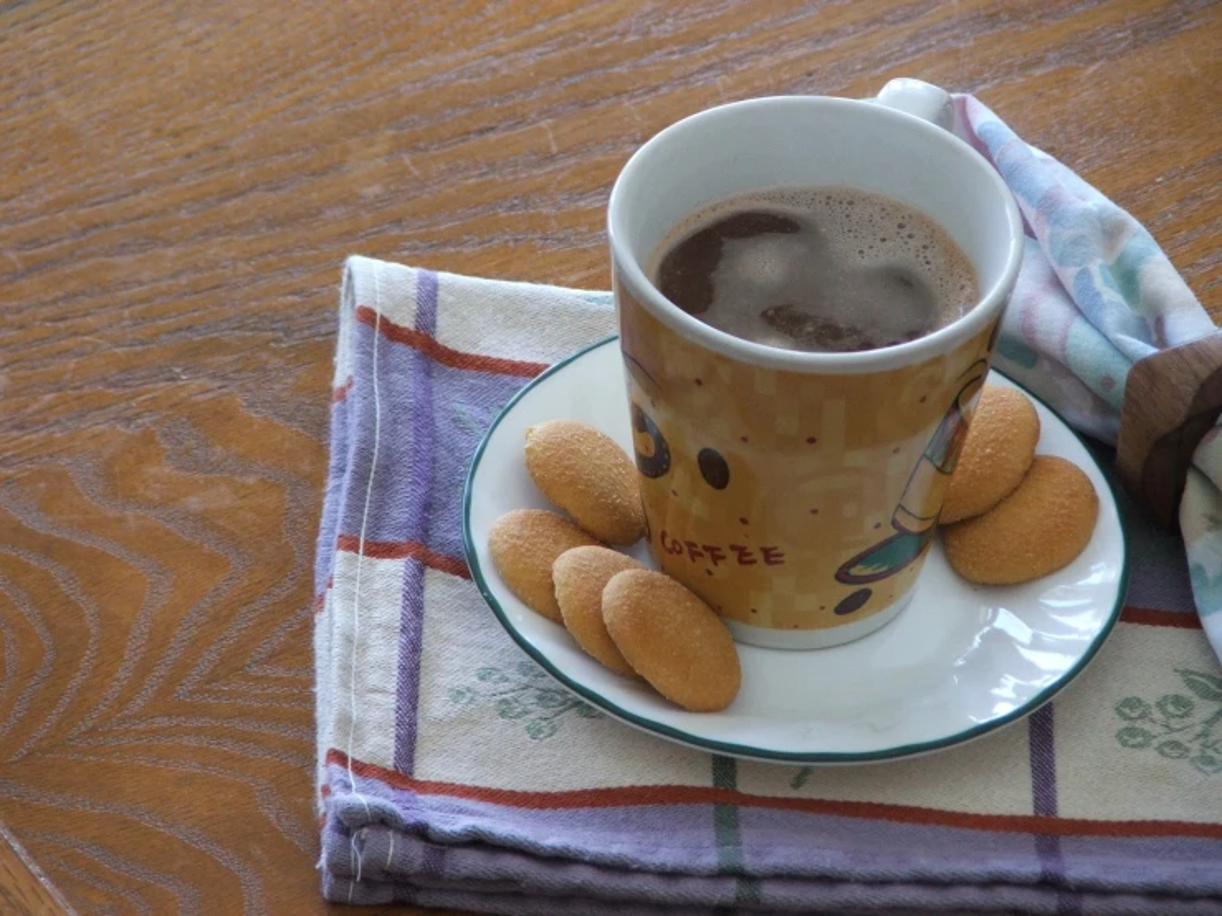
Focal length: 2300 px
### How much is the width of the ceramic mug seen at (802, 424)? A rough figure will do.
8 cm

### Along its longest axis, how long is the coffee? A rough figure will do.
7 cm

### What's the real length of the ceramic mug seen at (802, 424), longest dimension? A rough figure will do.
12 cm

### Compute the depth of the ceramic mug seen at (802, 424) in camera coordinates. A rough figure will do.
48 cm

